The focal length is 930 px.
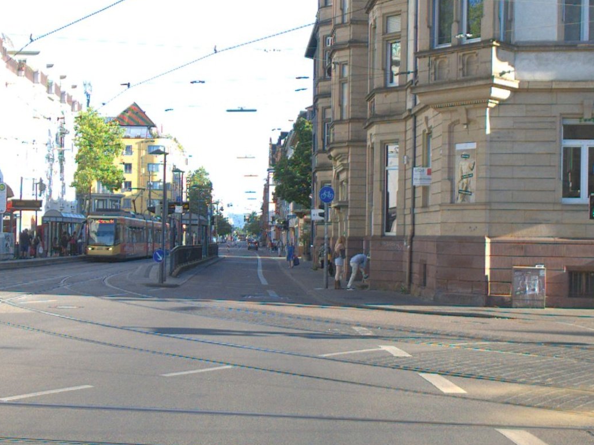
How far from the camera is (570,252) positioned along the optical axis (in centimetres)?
2411

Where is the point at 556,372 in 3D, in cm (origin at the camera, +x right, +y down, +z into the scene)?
(310, 172, 1135)

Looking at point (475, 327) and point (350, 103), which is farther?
point (350, 103)

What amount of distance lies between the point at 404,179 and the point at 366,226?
9.82 feet

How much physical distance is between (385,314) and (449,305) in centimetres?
317

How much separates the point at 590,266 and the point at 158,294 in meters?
11.2

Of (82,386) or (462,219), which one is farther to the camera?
(462,219)

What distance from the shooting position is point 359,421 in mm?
8172

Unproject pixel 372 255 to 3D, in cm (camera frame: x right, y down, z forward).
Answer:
(252, 104, 3136)

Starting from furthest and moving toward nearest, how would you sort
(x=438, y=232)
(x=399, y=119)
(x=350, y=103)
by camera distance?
1. (x=350, y=103)
2. (x=399, y=119)
3. (x=438, y=232)

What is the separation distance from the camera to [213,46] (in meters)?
20.5

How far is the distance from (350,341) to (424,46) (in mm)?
12569

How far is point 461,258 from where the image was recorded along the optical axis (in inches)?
971

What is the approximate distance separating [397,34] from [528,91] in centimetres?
768

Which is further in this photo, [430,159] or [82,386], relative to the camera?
[430,159]

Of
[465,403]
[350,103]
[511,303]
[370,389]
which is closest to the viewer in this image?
[465,403]

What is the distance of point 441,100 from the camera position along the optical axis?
24898 mm

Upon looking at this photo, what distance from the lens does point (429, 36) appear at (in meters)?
25.1

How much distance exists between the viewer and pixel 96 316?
17568 mm

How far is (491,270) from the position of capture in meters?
24.3

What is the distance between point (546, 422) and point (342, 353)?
15.0ft

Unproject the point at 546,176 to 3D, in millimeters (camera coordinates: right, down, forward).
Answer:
(6370, -1122, 24270)

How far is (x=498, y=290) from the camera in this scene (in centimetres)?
2423
